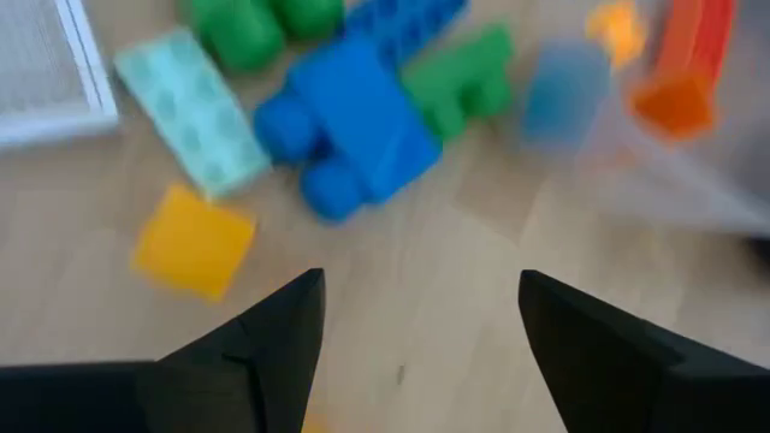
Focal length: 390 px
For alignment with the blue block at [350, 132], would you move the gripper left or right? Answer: Pretty sure it's left.
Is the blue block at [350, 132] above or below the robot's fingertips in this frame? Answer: The blue block at [350, 132] appears above the robot's fingertips in the frame.
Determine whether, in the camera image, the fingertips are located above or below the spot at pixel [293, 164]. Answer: The fingertips appear below the spot at pixel [293, 164] in the camera image.
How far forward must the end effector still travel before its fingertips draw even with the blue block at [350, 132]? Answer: Roughly 0.056 m ahead of the tips.
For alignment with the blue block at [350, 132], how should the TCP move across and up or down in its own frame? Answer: It's 0.025 m to the left and 0.034 m up in the gripper's frame.
